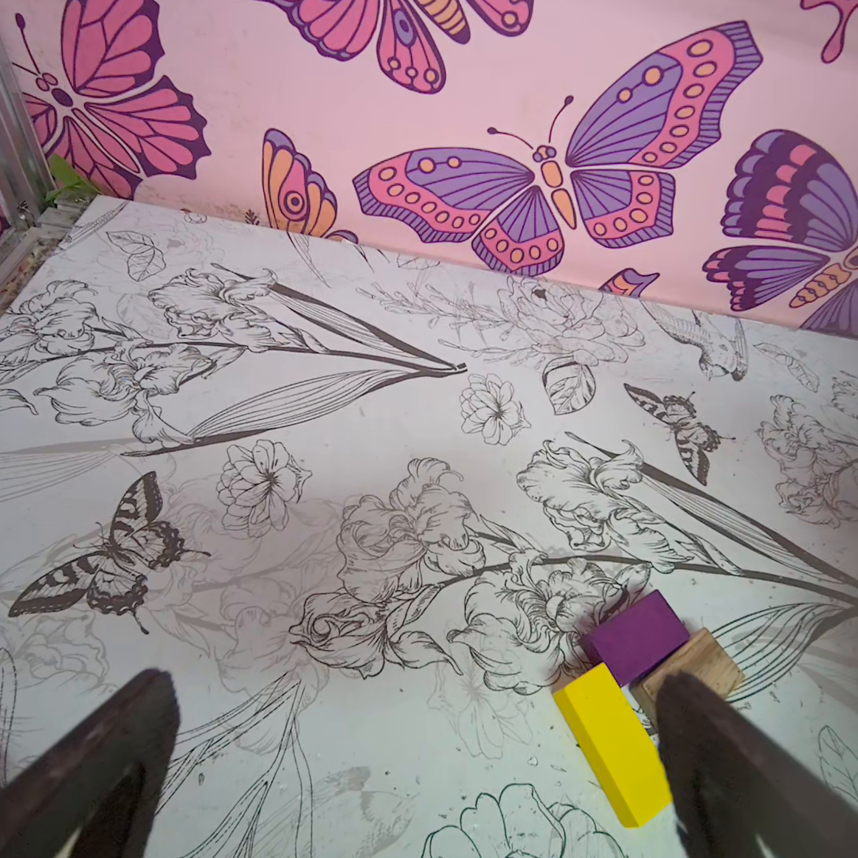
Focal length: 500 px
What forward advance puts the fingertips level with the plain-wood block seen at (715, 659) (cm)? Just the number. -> 13
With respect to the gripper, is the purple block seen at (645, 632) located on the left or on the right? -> right
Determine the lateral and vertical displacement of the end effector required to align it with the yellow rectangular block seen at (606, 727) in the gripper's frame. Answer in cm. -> right 10, down 16
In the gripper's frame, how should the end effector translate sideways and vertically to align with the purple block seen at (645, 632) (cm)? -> right 13, down 14
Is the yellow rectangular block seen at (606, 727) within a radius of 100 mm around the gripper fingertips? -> nope
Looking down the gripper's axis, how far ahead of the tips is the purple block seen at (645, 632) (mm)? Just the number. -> 140
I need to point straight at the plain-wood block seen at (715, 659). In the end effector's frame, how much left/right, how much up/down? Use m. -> right 0.17, down 0.15
